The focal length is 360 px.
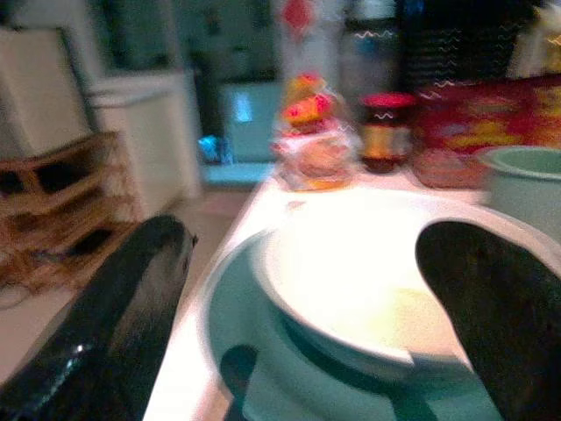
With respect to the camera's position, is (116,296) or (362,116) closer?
(116,296)

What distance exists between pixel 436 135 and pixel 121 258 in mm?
414

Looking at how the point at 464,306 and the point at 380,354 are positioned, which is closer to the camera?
the point at 464,306

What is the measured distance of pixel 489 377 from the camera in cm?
7.5

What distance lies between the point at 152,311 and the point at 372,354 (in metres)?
0.09

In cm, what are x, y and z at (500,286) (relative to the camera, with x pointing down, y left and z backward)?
(1.6, -4.4, -7.1)

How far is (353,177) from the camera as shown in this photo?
0.47 metres

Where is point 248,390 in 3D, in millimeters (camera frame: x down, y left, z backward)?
(88, 15, -170)

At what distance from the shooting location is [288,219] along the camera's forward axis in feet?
0.76

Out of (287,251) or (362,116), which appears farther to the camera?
(362,116)

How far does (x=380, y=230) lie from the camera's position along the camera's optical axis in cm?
25.2

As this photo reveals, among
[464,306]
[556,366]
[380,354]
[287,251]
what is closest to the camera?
[556,366]

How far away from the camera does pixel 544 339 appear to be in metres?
0.06

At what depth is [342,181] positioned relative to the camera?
45.1 cm

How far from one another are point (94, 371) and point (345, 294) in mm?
207

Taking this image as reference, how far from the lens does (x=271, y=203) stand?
431 millimetres

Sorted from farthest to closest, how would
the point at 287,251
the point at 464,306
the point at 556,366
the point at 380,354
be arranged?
the point at 287,251 → the point at 380,354 → the point at 464,306 → the point at 556,366

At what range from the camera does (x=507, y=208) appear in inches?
10.95

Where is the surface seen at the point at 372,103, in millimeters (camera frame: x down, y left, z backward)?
(-136, -122, -466)

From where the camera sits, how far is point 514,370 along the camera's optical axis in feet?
0.22

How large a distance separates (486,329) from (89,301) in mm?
79

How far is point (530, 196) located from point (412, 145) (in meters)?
0.21

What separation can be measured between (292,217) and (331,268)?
0.149 ft
